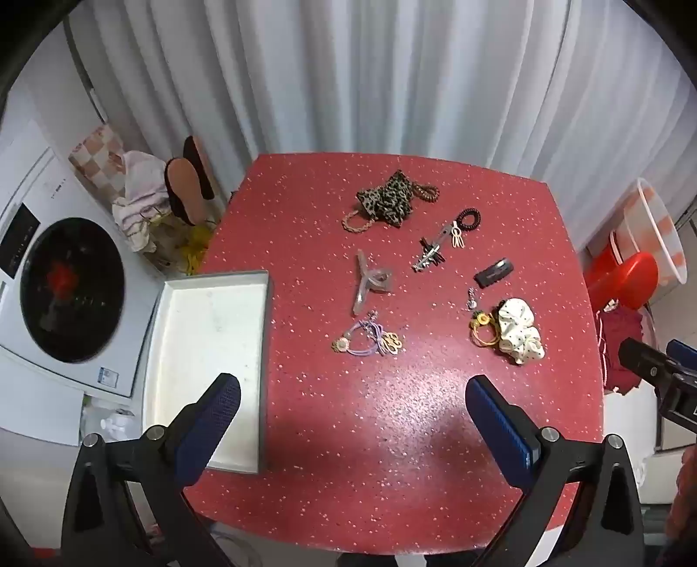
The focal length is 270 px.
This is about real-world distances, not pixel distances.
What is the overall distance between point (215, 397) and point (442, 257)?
41.0 centimetres

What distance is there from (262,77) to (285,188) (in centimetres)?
35.9

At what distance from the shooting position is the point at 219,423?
0.282ft

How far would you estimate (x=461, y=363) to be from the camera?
351mm

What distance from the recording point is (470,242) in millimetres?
442

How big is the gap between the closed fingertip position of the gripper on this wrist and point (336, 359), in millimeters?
238

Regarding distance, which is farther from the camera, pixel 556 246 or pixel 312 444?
pixel 556 246

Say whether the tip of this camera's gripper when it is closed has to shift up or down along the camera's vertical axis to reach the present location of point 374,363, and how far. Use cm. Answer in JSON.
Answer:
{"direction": "down", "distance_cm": 5.3}

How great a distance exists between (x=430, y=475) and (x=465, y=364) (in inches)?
6.39

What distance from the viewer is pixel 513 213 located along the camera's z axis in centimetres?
47.5

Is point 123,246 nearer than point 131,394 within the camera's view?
Yes

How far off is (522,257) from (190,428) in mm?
531

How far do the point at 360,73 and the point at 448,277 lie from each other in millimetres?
597

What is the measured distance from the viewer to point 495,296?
0.394 m

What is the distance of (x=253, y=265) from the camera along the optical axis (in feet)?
1.433

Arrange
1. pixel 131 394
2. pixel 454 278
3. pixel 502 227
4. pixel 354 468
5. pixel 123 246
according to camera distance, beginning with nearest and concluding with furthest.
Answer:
pixel 354 468 → pixel 454 278 → pixel 502 227 → pixel 123 246 → pixel 131 394

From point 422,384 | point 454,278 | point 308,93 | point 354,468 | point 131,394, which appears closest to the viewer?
point 354,468

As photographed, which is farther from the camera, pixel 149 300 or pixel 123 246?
pixel 149 300

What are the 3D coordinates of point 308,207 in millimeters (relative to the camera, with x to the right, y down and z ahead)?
(-84, -175, 491)

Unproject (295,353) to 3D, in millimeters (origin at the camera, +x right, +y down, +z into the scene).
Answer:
(-79, 77, 368)

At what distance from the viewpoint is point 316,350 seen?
0.370 m

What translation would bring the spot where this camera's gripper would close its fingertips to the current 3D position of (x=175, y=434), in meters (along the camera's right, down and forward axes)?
(-0.055, 0.008, -0.067)

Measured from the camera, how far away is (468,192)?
501 mm

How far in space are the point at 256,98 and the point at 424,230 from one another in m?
0.609

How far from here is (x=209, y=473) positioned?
0.288m

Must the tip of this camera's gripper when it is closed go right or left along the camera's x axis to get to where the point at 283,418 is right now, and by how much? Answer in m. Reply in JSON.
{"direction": "left", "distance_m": 0.092}

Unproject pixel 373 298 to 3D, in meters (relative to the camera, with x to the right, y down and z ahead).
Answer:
(0.033, -0.001, 0.401)
